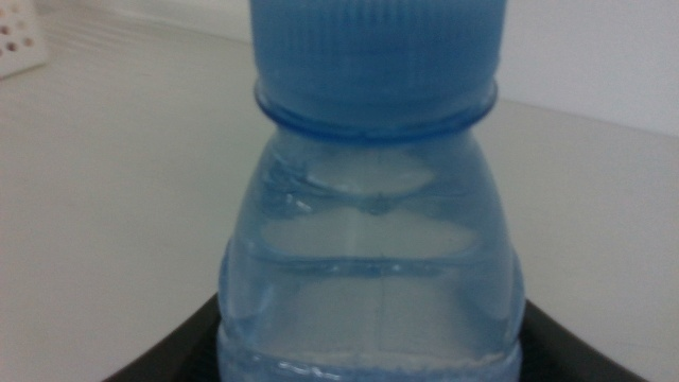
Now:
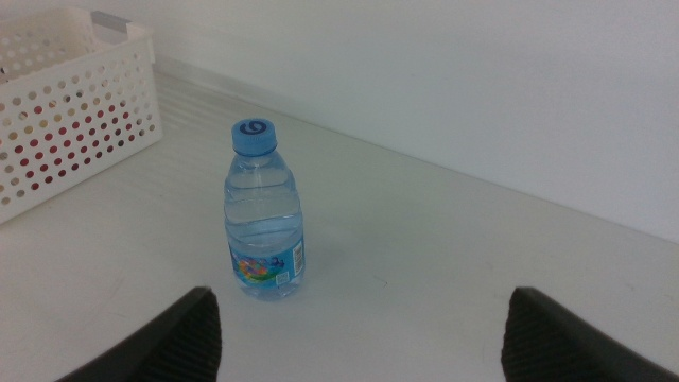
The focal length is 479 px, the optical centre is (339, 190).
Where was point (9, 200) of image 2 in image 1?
out of view
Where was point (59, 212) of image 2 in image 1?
out of view
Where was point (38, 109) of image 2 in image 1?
out of view
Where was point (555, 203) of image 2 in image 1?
[585, 117]
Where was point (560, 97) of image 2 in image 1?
out of view
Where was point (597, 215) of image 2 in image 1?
[648, 130]
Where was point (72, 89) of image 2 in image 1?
out of view
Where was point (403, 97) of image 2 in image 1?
out of view
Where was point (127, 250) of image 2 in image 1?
out of view
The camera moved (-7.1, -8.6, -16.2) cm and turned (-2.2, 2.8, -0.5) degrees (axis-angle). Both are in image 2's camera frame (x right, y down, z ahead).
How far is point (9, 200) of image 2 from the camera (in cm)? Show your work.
Same point in image 1: out of view, so can't triangulate
Estimated depth ≈ 49.8 cm
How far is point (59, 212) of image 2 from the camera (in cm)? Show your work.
Same point in image 1: out of view, so can't triangulate
Estimated depth ≈ 52.4 cm
